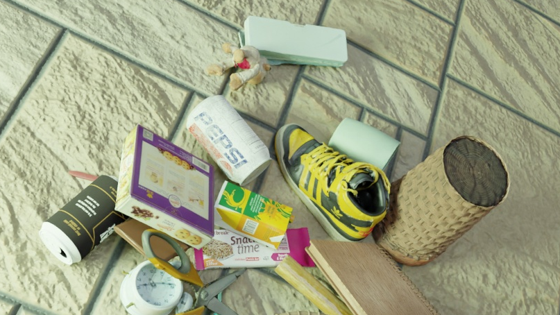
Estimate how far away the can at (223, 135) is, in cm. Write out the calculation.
Edges: (198, 104), (258, 175)
Actual size parallel to the image plane ≈ 14.9 cm
Size in pixels = sqrt((258 - 198)^2 + (175 - 104)^2) = 93 px
Focal length ≈ 640 px
Distance from the camera = focal length * actual size / size in pixels = 640 * 14.9 / 93 = 102.5 cm
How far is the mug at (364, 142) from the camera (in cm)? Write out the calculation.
Edges: (335, 129), (393, 158)
Actual size parallel to the image plane ≈ 11.4 cm
Size in pixels = sqrt((393 - 335)^2 + (158 - 129)^2) = 65 px
Distance from the camera = focal length * actual size / size in pixels = 640 * 11.4 / 65 = 112.2 cm
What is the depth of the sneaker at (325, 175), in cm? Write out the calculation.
Edges: (275, 152), (386, 212)
Actual size parallel to the image plane ≈ 20.5 cm
Size in pixels = sqrt((386 - 275)^2 + (212 - 152)^2) = 126 px
Distance from the camera = focal length * actual size / size in pixels = 640 * 20.5 / 126 = 104.1 cm
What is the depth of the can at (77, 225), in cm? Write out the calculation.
Edges: (43, 243), (117, 181)
Actual size parallel to the image plane ≈ 13.6 cm
Size in pixels = sqrt((117 - 43)^2 + (243 - 181)^2) = 97 px
Distance from the camera = focal length * actual size / size in pixels = 640 * 13.6 / 97 = 89.7 cm
